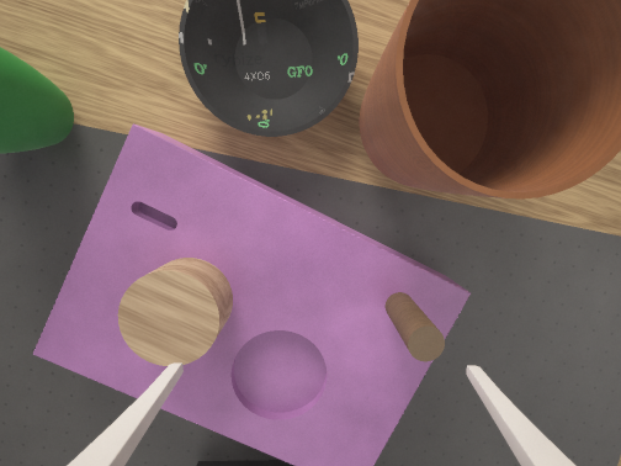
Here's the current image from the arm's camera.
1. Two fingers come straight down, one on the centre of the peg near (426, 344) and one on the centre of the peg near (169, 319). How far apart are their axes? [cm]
11.2 centimetres
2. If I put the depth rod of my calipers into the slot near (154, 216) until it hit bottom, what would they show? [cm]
0.9 centimetres
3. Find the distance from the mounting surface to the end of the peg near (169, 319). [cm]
2.9 centimetres
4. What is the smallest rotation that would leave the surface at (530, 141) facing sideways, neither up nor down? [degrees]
1 degree
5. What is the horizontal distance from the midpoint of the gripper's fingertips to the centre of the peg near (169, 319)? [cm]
6.9 centimetres
